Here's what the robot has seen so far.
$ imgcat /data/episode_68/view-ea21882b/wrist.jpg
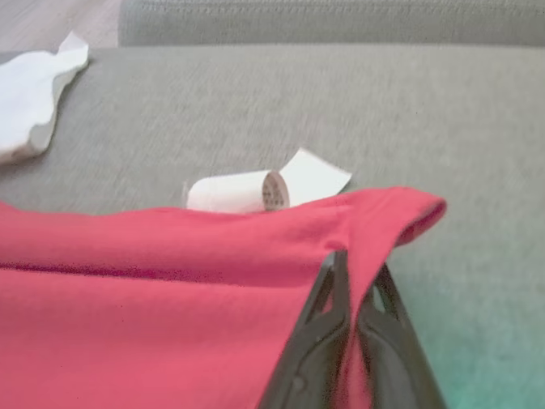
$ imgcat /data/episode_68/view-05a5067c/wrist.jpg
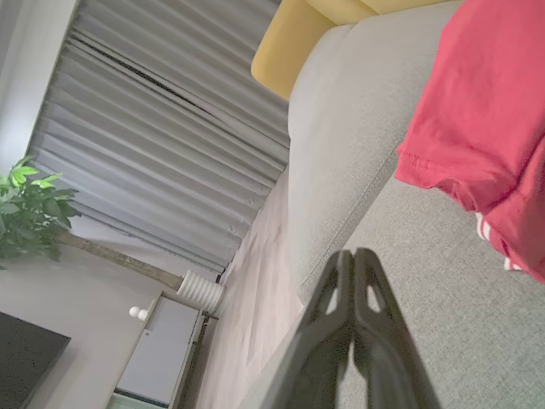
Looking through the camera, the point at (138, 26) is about 355.6 centimetres away.
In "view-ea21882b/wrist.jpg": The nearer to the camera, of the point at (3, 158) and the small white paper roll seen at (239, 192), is the small white paper roll seen at (239, 192).
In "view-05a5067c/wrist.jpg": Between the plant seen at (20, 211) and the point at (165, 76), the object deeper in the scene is the point at (165, 76).
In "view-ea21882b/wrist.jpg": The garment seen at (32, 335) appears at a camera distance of 11.4 centimetres.
